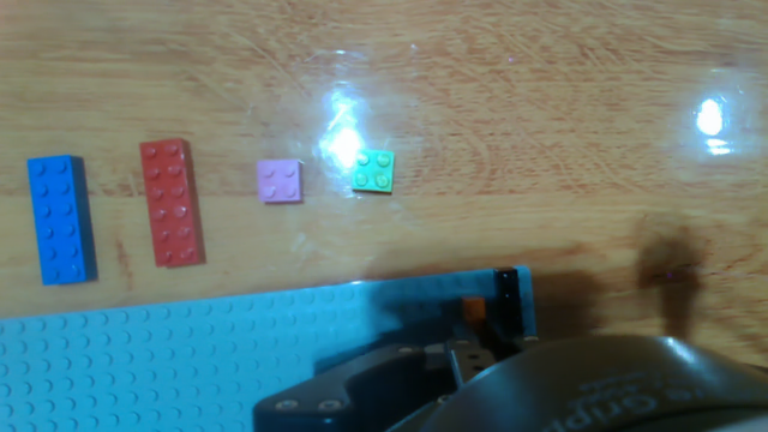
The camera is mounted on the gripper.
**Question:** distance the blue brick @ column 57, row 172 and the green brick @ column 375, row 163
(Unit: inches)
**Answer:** About 4.7 inches, straight-line.

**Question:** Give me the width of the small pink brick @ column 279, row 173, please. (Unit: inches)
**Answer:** That'd be about 0.7 inches.

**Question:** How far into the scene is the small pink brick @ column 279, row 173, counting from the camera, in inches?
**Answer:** 8.4 inches or so.

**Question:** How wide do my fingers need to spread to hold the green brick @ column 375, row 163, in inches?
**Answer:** I'd say 0.6 inches.

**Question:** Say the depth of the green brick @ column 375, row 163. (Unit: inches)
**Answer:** 8.4 inches or so.

